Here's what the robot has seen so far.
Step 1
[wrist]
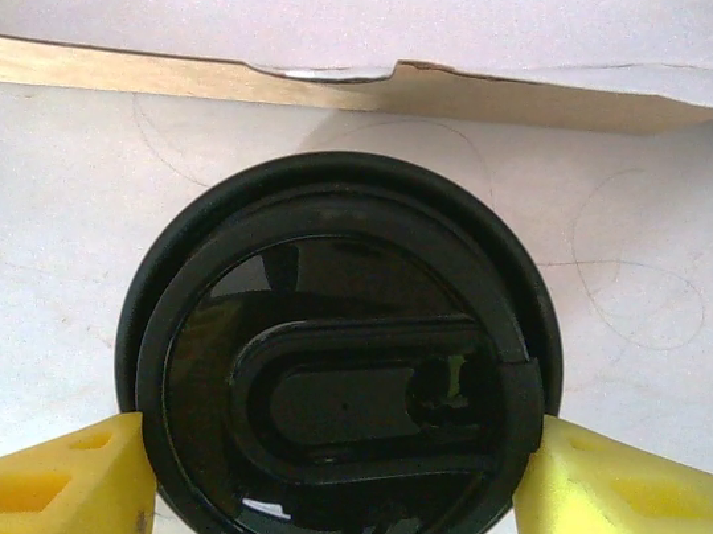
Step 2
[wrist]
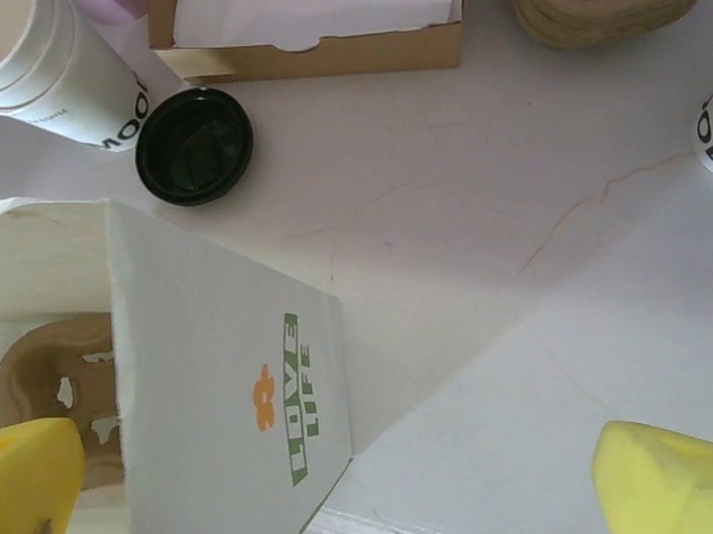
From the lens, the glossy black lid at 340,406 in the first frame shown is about 9.3 centimetres away.
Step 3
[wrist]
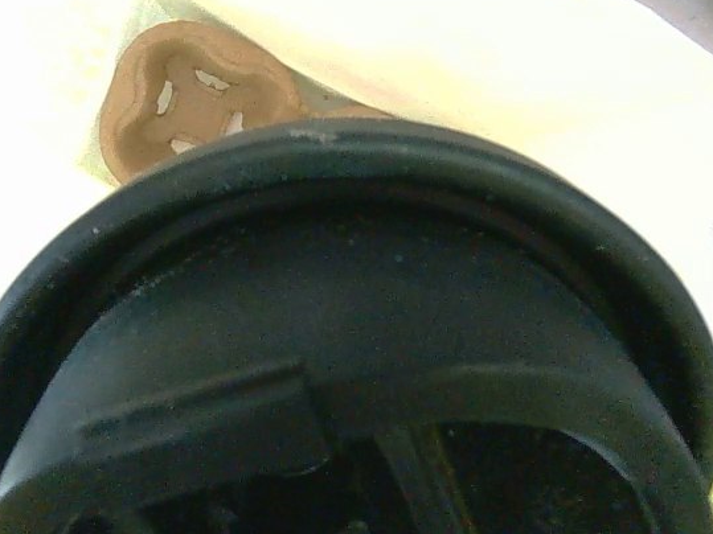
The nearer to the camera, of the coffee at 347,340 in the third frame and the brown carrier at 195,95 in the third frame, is the coffee.
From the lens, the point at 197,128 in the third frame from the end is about 15.6 centimetres away.
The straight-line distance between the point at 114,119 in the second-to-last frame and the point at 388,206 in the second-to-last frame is 20.1 centimetres.
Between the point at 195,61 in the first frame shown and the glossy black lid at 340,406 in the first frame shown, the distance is 7.3 centimetres.
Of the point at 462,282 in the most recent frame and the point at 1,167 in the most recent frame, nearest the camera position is the point at 462,282 in the most recent frame.
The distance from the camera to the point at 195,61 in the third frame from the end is 10.2 centimetres.
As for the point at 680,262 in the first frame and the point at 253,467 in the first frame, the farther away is the point at 680,262 in the first frame.
